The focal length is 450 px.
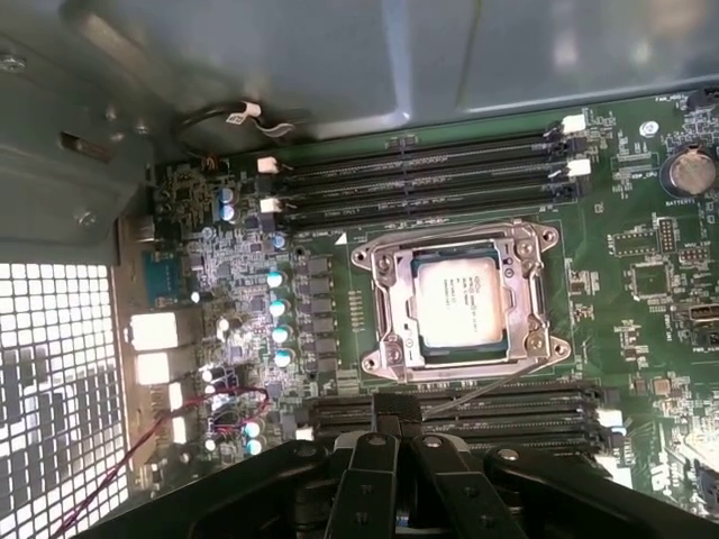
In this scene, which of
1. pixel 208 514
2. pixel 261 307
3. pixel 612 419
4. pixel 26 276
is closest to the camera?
pixel 208 514

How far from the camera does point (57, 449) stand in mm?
173

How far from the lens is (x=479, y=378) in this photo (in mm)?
221

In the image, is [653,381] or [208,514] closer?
[208,514]

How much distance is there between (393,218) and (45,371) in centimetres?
16.4

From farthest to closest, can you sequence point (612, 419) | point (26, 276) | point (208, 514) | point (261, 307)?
point (261, 307) > point (612, 419) > point (26, 276) > point (208, 514)

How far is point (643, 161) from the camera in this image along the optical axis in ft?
0.694

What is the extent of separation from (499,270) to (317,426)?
120 mm

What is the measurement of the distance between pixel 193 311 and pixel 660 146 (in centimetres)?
24.8

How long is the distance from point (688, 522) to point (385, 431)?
0.249 feet

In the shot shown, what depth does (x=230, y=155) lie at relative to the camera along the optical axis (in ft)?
0.790

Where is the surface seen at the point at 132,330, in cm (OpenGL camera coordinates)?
(-11.2, -2.8, -21.7)

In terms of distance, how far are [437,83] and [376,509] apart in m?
0.158

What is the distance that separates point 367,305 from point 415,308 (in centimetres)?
2.5

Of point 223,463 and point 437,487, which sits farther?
point 223,463

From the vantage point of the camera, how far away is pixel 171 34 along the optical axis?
134 mm

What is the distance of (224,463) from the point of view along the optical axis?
242 millimetres

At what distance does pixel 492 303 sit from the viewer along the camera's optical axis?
21.4 cm

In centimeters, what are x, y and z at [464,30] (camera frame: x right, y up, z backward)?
(3.4, 7.9, -14.3)

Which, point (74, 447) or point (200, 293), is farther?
point (200, 293)

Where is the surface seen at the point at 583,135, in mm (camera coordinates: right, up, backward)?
(109, 68, -215)

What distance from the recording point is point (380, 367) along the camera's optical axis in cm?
22.8

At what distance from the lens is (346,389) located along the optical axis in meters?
0.232
